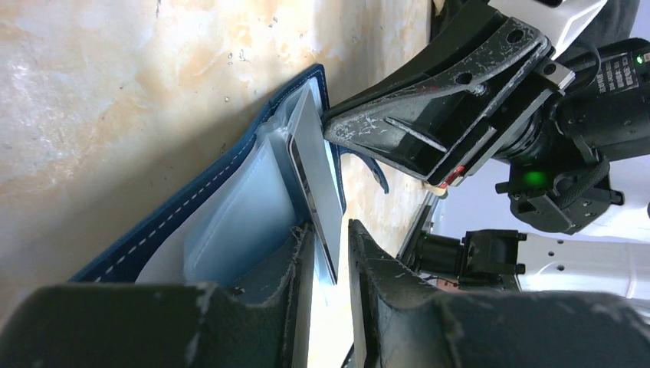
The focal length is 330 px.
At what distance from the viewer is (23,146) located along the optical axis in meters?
0.07

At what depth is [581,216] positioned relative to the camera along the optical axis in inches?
10.93

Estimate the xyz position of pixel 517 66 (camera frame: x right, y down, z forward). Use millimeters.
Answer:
(101, -64, 177)

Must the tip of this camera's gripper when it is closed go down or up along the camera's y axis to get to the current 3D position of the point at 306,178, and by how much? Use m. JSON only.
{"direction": "up", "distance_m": 0.022}

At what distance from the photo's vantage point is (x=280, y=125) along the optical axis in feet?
0.42

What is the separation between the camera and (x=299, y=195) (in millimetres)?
134

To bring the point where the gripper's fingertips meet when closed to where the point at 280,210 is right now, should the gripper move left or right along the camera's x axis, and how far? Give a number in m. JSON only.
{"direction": "left", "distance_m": 0.019}

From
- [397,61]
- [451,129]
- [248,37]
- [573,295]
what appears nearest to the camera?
[573,295]

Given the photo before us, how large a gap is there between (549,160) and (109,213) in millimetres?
302

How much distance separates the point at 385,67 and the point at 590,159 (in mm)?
173

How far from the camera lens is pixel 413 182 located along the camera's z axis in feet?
1.53

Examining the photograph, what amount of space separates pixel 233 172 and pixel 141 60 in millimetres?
41

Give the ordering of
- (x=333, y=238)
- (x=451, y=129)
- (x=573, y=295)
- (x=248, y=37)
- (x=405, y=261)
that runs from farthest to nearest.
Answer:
1. (x=405, y=261)
2. (x=451, y=129)
3. (x=333, y=238)
4. (x=248, y=37)
5. (x=573, y=295)

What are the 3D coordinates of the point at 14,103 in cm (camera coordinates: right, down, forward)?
(-6.7, -1.7, 7.0)

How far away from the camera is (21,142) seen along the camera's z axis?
2.81 inches

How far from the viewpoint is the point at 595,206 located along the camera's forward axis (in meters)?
0.27

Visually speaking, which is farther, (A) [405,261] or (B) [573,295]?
(A) [405,261]

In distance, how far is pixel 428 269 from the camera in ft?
1.61

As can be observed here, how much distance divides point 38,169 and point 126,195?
22mm

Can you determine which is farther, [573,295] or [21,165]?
[21,165]

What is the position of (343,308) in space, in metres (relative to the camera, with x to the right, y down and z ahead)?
(0.011, 0.104, 0.276)

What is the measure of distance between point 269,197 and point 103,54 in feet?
0.20

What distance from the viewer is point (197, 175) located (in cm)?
11.6

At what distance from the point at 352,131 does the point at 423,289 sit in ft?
0.39

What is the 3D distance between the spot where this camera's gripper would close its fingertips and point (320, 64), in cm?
9.1

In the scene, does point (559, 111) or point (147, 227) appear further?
point (559, 111)

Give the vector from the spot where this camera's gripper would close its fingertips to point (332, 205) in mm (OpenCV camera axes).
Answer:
(1, -8, 25)
